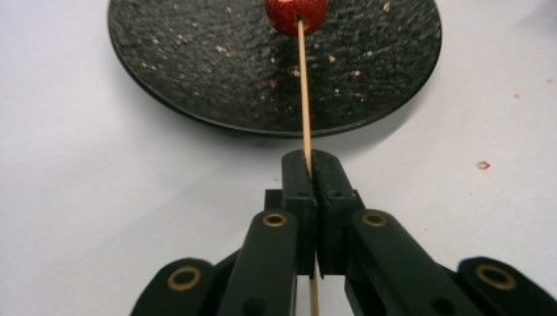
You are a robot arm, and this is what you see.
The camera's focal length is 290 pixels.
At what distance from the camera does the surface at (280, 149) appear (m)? 0.159 metres.
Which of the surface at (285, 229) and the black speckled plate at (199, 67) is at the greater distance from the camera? The black speckled plate at (199, 67).
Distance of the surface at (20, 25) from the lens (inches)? 7.5 inches.
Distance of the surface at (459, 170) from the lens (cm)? 16.0 centimetres.
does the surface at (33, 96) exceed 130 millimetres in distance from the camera Yes.
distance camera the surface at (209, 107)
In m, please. 0.144 metres.
